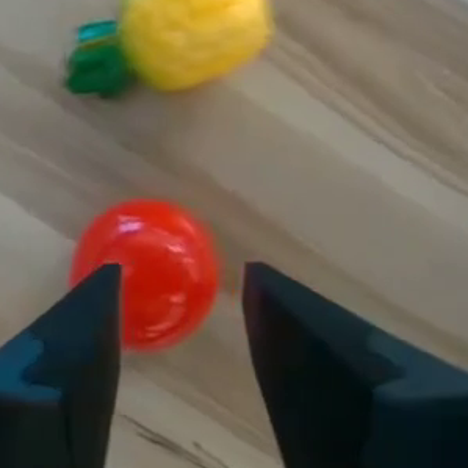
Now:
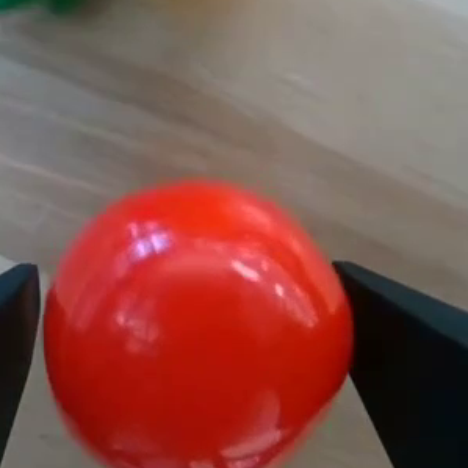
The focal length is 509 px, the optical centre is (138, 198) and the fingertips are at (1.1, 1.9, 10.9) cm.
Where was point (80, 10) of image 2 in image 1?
[116, 98]
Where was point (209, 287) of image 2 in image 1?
[156, 249]
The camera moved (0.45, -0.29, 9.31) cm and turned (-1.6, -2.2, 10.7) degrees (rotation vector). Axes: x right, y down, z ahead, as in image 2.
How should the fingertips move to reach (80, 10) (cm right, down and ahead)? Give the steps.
Same point in image 1: (116, 98)
Lens distortion: small
Without the rotation = (116, 98) rotated by (1.6, 2.2, -10.7) degrees = (116, 87)
Disparity in y = 87 - 10 = 77 px
Pixels from centre = 87 - 198 = -111 px
Depth = (focal length * move down - pixels from centre * move ahead) / disparity = (509 * (-0.29) - (-111) * 9.31) / 77 = (-147.61 - (-1033.41)) / 77 = 885.8 / 77 = 11.5 cm
Right of the camera = (x - centre x) * depth / focal length = (80 - 138) * 11.5 / 509 = -1.3 cm
Down from the camera = (y - centre y) * depth / focal length = (10 - 198) * 11.5 / 509 = -4.2 cm
Offset = (right, down, depth) - fingertips = (-1.3, -4.2, 11.5) - (1.1, 1.9, 10.9) = (-2.4, -6.1, 0.6) cm
Between the fingers? no
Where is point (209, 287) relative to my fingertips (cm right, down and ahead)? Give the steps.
Same point in image 1: (156, 249)
Lens distortion: small
Without the rotation = (156, 249) rotated by (1.6, 2.2, -10.7) degrees = (183, 229)
Disparity in y = 229 - 287 = -58 px
Pixels from centre = 229 - 198 = 31 px
Depth = (focal length * move down - pixels from centre * move ahead) / disparity = (509 * (-0.29) - 31 * 9.31) / (-58) = (-147.61 - 288.61) / (-58) = -436.22 / (-58) = 7.5 cm
Right of the camera = (x - centre x) * depth / focal length = (209 - 138) * 7.5 / 509 = 1.0 cm
Down from the camera = (y - centre y) * depth / focal length = (287 - 198) * 7.5 / 509 = 1.3 cm
Offset = (right, down, depth) - fingertips = (1.0, 1.3, 7.5) - (1.1, 1.9, 10.9) = (-0.1, -0.6, -3.4) cm
Between the fingers? maybe
